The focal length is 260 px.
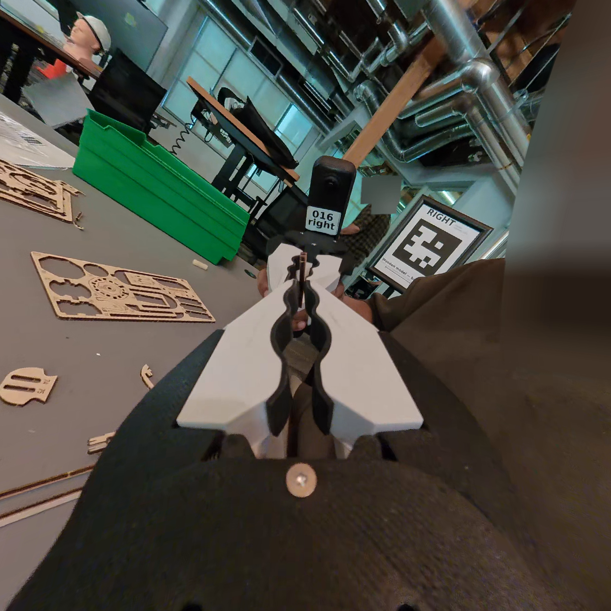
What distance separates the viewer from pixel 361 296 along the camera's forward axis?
431.2 centimetres

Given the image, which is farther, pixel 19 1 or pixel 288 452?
pixel 19 1

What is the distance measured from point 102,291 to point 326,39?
4982mm

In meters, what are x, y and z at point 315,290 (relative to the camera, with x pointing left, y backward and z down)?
(-0.005, -0.120, -0.007)

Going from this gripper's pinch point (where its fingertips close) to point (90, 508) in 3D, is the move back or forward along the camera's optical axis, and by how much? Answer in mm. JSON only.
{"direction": "back", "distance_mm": 103}

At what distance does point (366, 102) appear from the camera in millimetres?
3460

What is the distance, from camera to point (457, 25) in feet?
6.464

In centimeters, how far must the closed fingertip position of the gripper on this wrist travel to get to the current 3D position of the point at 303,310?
12.1

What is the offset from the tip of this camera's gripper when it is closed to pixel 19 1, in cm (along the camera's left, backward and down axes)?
(487.6, -421.9, -517.7)

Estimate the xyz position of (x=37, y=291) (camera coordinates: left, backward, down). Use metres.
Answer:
(0.220, -0.210, -0.011)

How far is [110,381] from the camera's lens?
0.629 feet

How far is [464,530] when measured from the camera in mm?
44

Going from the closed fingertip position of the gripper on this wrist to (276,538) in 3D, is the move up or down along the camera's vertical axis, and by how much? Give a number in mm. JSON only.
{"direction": "down", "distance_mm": 53}

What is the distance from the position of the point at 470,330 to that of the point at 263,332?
28.5cm

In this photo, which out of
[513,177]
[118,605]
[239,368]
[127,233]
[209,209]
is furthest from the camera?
[513,177]

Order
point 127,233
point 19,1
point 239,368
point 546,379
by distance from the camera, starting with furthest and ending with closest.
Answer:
point 19,1, point 127,233, point 546,379, point 239,368

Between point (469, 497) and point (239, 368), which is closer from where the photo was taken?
point (469, 497)

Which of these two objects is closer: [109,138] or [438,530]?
[438,530]

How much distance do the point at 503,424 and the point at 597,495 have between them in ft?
0.197

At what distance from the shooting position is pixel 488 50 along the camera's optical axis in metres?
2.099

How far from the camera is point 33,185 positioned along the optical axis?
1.048ft

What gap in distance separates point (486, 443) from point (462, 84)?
294.9cm

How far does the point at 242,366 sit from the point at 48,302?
0.231 m

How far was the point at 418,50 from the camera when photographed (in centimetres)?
275.0

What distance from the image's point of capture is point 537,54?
7.290ft

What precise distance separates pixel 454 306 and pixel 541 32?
11.897 feet

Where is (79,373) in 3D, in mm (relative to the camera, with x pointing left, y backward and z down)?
(160, -182, 48)
